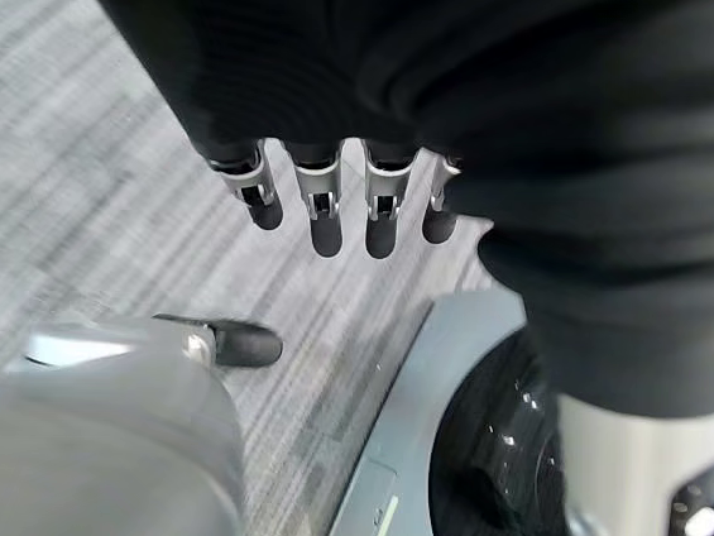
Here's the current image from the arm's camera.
**Question:** Guess how far pixel (109, 116) is from the lens. Answer in centimeters.
**Answer:** 54.5

**Question:** Could you estimate how far pixel (276, 253) is from the camera (centimeters)?
**Answer:** 62.7

**Question:** What's the distance from my viewpoint to pixel (362, 43) (centimeters)?
**Answer:** 5.7

**Question:** Depth of pixel (494, 496) from the viewer (centimeters)?
**Answer:** 41.8

**Question:** Distance between pixel (494, 496) and pixel (159, 378) please
Answer in centimeters.
**Answer:** 37.1

